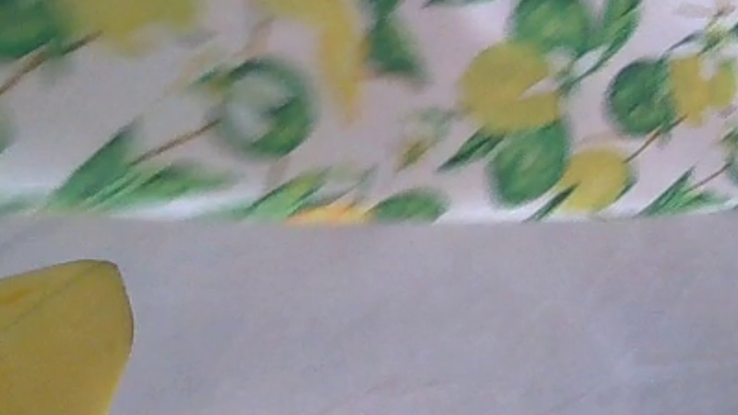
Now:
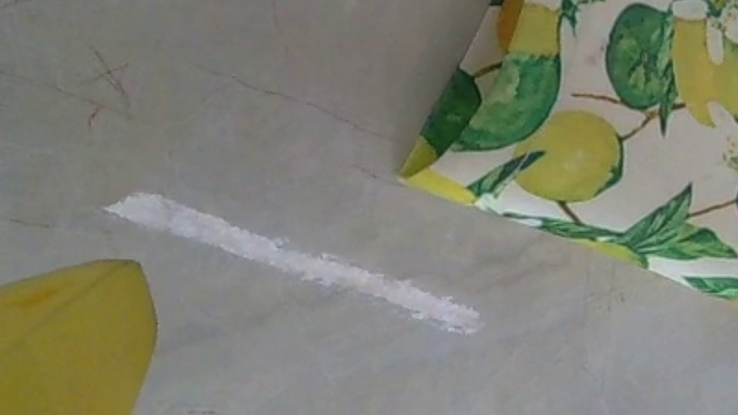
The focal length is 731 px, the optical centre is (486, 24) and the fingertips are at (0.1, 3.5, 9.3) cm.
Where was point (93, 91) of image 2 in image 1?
out of view
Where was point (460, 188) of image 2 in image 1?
out of view
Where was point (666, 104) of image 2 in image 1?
[58, 45]
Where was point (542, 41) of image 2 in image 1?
out of view
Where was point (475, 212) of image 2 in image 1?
out of view
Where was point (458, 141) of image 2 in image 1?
out of view
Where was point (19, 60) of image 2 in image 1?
out of view
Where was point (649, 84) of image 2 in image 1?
[20, 27]
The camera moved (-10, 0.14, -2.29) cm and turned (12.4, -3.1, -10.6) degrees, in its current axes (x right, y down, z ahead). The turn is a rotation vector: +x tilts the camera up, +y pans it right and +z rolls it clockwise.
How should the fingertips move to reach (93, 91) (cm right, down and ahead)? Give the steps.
Match in image 1: out of view, so can't triangulate
Depth ≈ 11.3 cm
Right of the camera = (x - centre x) · depth / focal length = (93 - 486) · 11.3 / 731 = -6.1 cm
Down from the camera = (y - centre y) · depth / focal length = (91 - 24) · 11.3 / 731 = 1.0 cm
From the fingertips = (right, down, depth) - fingertips = (-6.1, 1.0, 11.3) - (0.1, 3.5, 9.3) = (-6.2, -2.5, 2.0) cm
Would the fingertips close on that exact spot? no
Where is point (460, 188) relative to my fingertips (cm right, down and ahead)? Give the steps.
Match in image 1: out of view, so can't triangulate
Depth ≈ 13.3 cm
Right of the camera = (x - centre x) · depth / focal length = (460 - 486) · 13.3 / 731 = -0.5 cm
Down from the camera = (y - centre y) · depth / focal length = (188 - 24) · 13.3 / 731 = 3.0 cm
From the fingertips = (right, down, depth) - fingertips = (-0.5, 3.0, 13.3) - (0.1, 3.5, 9.3) = (-0.6, -0.5, 4.0) cm
Would the fingertips close on that exact spot? no
